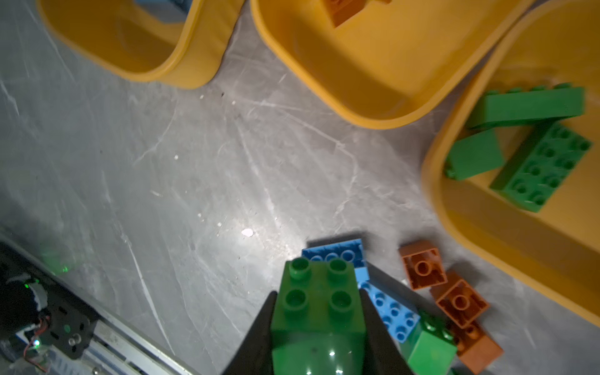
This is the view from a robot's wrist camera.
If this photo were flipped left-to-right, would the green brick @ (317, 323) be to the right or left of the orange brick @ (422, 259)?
Right

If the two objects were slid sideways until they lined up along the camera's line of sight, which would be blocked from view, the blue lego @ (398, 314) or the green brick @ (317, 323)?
The blue lego

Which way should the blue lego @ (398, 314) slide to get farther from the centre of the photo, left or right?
Right

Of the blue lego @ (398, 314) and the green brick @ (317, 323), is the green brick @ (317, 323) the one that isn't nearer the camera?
No

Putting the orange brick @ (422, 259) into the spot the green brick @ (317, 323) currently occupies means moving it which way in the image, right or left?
Left

